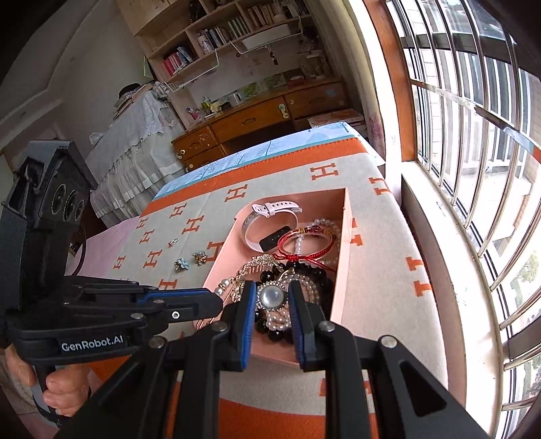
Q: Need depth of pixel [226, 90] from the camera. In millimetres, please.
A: 1393 millimetres
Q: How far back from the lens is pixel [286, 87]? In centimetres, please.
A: 102.4 centimetres
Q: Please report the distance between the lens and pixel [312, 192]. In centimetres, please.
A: 22.8 centimetres
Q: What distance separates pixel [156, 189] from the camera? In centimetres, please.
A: 145.8 centimetres
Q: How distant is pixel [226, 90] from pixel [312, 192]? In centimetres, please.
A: 168.2 centimetres
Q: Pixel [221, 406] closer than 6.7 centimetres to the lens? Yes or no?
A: no
